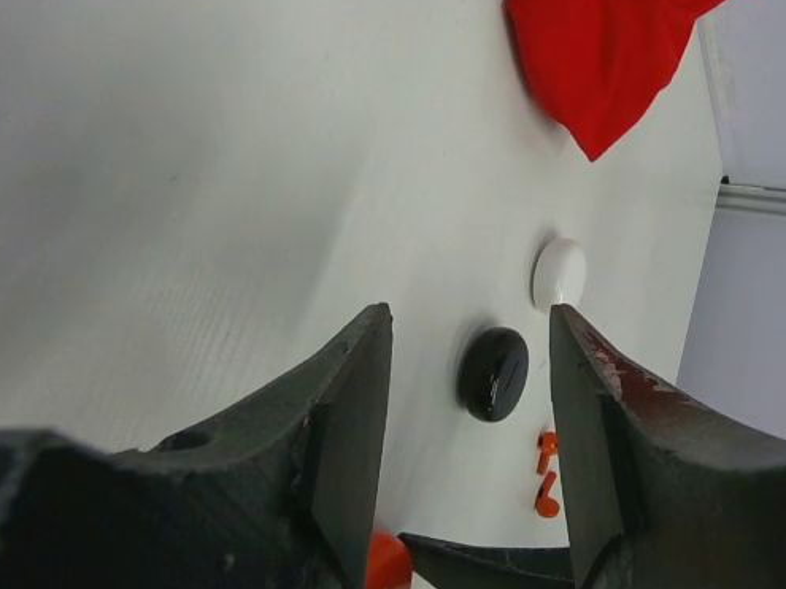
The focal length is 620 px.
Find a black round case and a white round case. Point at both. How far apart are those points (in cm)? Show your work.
Black round case: at (494, 372), depth ≈ 30.2 cm
White round case: at (559, 273), depth ≈ 36.2 cm
Offset across the image ≈ 5.9 cm
Depth offset = 36.2 − 30.2 = 6.0 cm
Distance = √(offset across the image² + depth offset²) = √(5.9² + 6.0²) = 8.4 cm
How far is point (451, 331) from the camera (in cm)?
29.6
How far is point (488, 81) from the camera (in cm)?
29.1
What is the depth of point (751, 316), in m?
0.90
